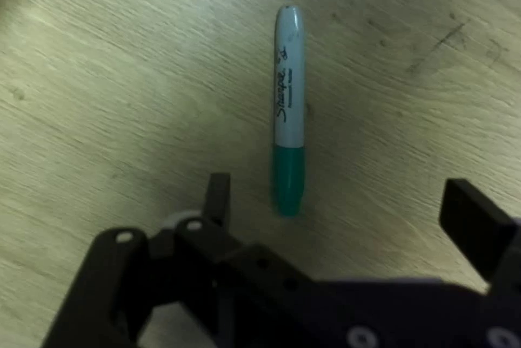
The maximum extent of the marker is roughly 6 inches.
